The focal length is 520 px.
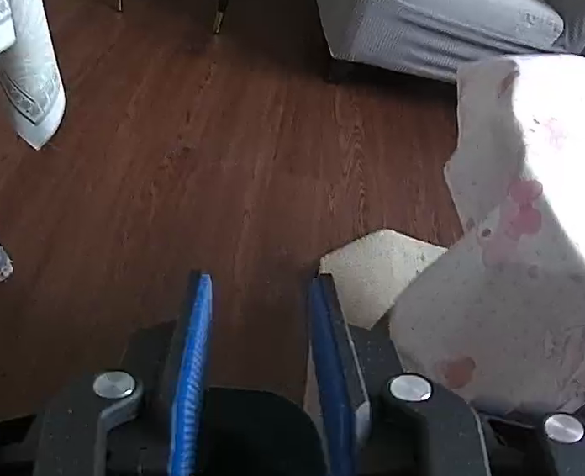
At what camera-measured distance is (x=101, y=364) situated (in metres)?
0.684

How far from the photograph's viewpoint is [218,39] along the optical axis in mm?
1306

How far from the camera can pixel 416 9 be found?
1058 millimetres

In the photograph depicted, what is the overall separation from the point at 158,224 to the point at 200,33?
69.1cm

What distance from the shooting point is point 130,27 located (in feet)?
4.124

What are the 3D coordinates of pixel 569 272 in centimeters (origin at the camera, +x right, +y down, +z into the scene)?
(15.7, 2.4, 26.4)

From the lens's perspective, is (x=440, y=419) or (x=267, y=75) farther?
(x=267, y=75)

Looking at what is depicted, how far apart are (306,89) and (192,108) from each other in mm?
308

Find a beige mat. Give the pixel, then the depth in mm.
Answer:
(382, 273), 893 mm

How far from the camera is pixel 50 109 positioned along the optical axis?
0.500m

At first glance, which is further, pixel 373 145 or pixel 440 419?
pixel 373 145

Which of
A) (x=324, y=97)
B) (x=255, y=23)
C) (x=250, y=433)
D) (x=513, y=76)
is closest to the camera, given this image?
(x=513, y=76)

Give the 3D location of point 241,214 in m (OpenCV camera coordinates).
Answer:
(-0.091, -0.041, 0.928)

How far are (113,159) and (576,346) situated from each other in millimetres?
871

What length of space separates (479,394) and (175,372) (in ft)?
0.993

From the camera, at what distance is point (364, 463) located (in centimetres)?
7.7

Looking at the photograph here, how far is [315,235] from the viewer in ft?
3.087

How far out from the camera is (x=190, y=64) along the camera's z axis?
1.199m
